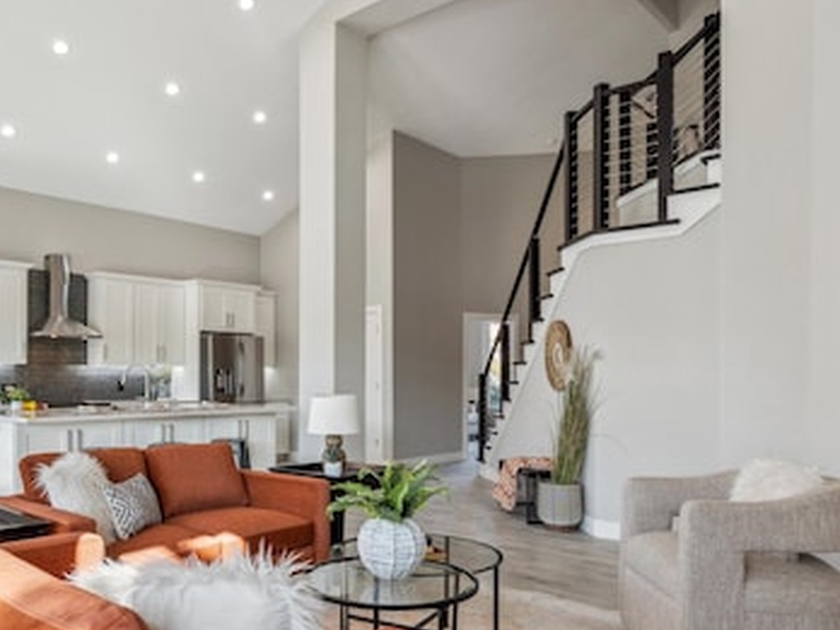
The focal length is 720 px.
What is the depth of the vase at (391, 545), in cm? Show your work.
Opposite edges: (356, 548), (426, 548)
Physical size ≈ 27.3 cm
Apparent size = 426 - 356 = 70 px
Distance = focal length · physical size / apparent size = 720 · 27.3 / 70 = 280.8 cm
